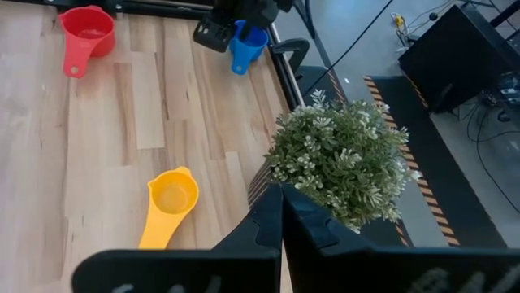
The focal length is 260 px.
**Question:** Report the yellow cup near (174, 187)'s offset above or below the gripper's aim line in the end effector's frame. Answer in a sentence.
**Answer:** The TCP, moving up or down in the gripper's own frame to center on the yellow cup near (174, 187), needs to go 0.136 m down.

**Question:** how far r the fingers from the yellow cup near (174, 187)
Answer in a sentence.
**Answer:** The distance from the fingertips to the yellow cup near (174, 187) is 0.315 m.

